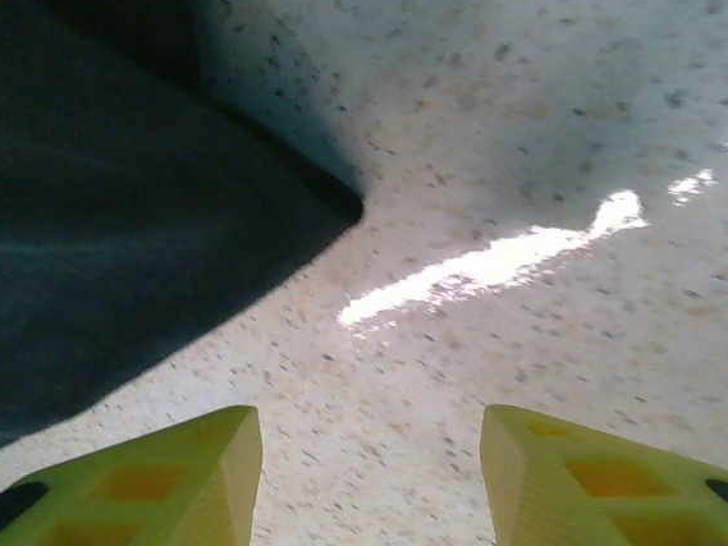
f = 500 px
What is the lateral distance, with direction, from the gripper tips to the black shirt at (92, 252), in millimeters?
Left: 77 millimeters
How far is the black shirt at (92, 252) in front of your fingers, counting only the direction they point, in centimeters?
5.6 centimeters
